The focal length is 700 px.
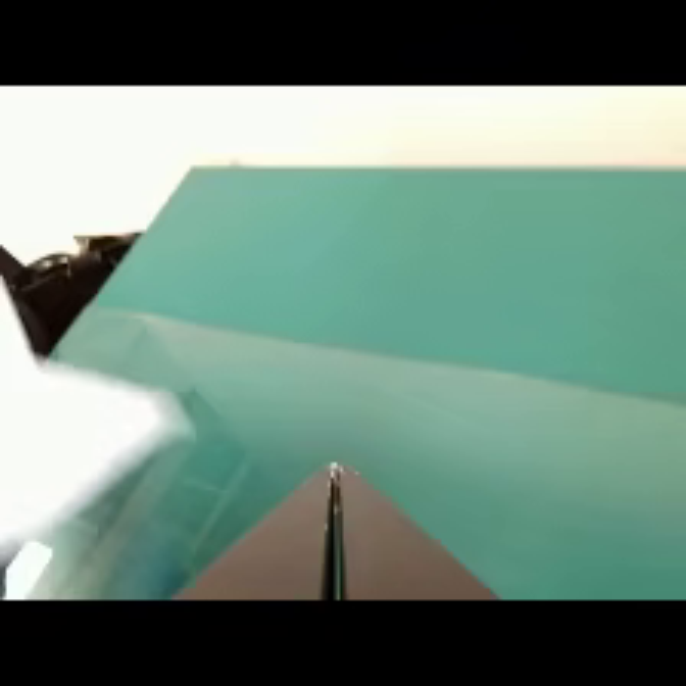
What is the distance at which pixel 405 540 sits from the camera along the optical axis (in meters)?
0.12

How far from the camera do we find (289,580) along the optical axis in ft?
0.36

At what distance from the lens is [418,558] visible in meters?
0.12
